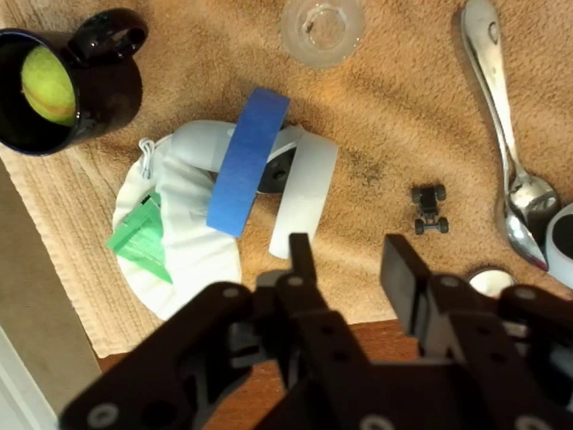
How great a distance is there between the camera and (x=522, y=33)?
31.7cm

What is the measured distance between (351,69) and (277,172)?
9.6cm

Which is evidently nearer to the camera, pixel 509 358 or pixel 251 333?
pixel 509 358

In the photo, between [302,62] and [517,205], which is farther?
[517,205]

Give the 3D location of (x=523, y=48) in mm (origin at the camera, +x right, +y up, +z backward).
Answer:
(167, 118, -321)

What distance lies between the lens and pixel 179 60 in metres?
0.351

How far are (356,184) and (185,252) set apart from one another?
154mm

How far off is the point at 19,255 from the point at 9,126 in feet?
4.301

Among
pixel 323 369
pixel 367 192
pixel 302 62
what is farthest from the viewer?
pixel 367 192

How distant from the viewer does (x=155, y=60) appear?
13.90 inches

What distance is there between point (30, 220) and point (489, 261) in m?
1.390

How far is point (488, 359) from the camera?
90mm

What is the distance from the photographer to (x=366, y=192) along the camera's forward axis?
1.222 ft

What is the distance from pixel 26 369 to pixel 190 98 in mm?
1634

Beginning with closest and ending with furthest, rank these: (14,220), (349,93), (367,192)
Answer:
(349,93) < (367,192) < (14,220)

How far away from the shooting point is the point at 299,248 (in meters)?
0.151

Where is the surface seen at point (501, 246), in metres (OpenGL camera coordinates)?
(0.177, -0.026, -0.372)

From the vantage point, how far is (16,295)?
1462 millimetres

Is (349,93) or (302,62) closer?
(302,62)

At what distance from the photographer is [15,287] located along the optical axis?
1.452m

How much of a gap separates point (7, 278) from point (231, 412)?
131.5cm

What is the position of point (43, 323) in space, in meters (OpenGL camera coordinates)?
(-0.845, -0.376, -1.481)

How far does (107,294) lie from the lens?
17.48 inches
